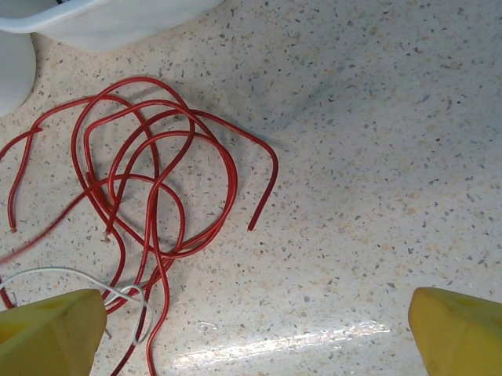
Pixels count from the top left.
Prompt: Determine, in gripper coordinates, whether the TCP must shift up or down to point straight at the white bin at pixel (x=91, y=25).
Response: up

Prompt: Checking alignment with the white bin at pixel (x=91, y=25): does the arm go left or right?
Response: left

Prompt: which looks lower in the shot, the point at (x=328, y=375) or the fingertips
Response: the point at (x=328, y=375)

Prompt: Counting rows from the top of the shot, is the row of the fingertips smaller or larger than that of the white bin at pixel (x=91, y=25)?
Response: larger

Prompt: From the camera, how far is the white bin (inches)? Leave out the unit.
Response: 6.4

